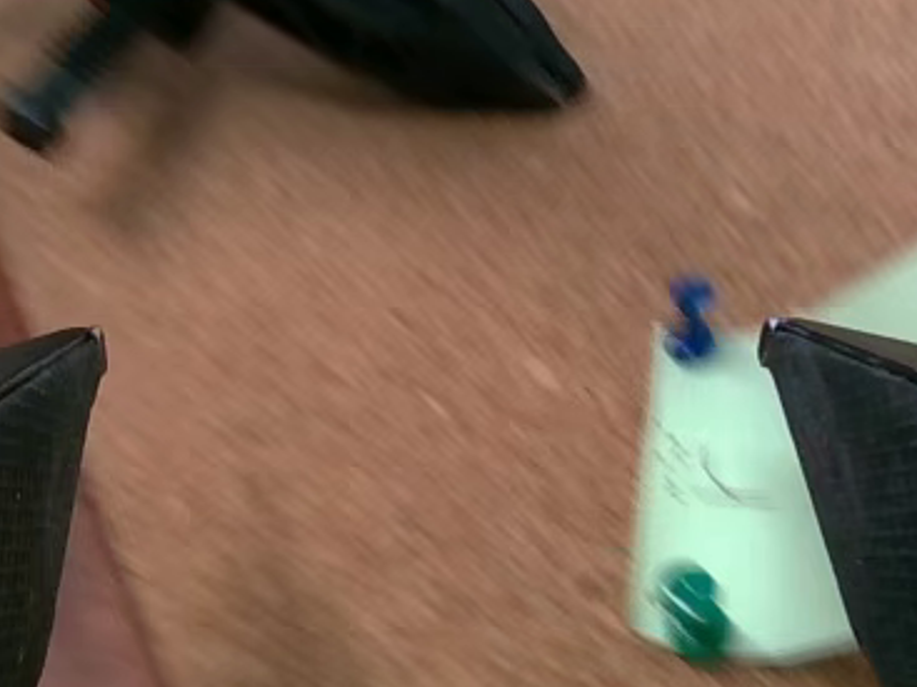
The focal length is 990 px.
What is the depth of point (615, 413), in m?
0.15
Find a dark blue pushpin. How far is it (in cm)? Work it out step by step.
Pixel: (690, 341)
Edge pixels: (690, 278), (690, 360)
Size in pixels = 360 - 278 = 82 px
Real size: about 1.3 cm
Distance from the camera = focal length * real size / size in pixels = 990 * 1.3 / 82 = 15.7 cm
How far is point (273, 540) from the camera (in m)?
0.14
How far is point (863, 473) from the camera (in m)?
0.09
